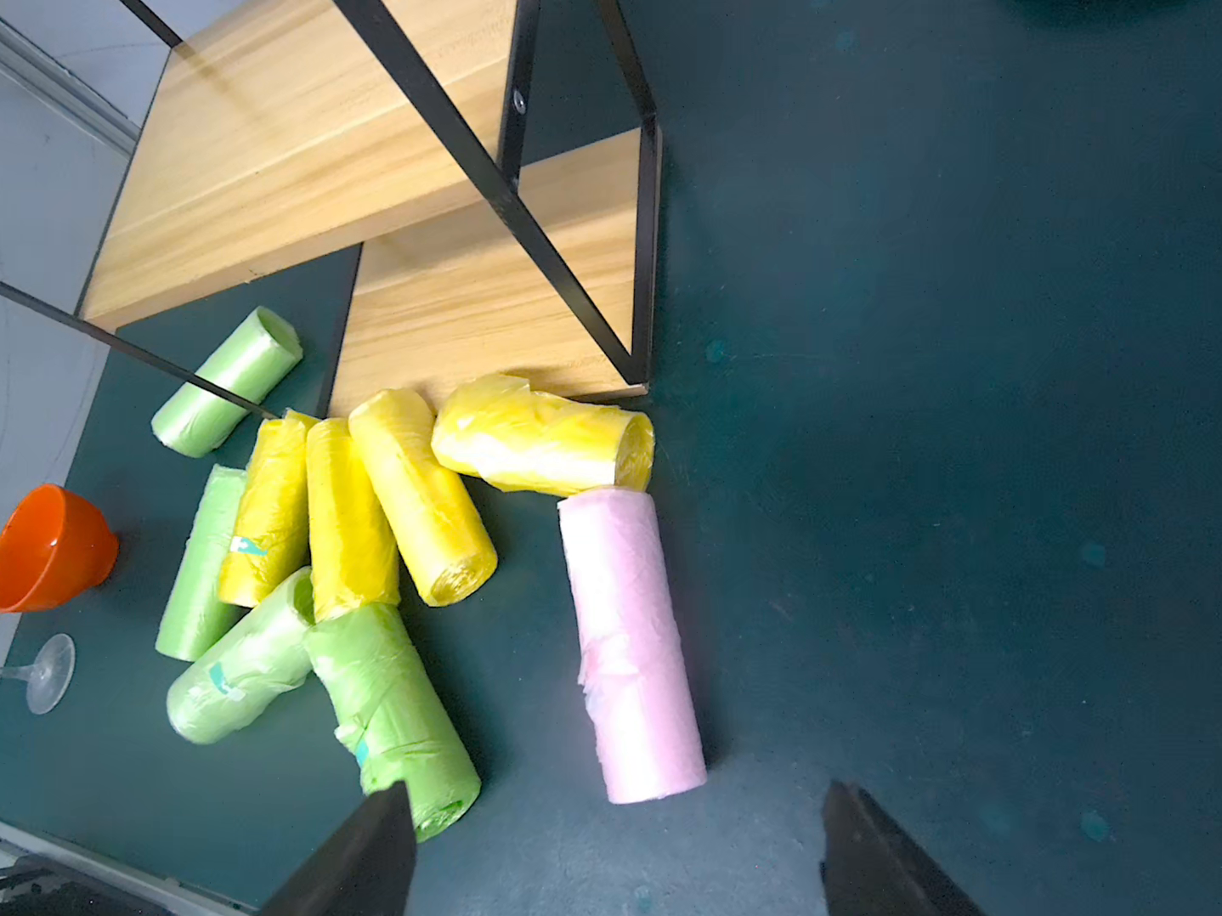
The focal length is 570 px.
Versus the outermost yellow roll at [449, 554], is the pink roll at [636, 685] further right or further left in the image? right
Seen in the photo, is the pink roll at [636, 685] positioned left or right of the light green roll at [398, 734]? right
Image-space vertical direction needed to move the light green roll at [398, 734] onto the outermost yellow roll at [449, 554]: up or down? up
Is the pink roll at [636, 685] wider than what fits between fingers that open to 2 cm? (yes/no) yes
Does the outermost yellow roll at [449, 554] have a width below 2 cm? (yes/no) no
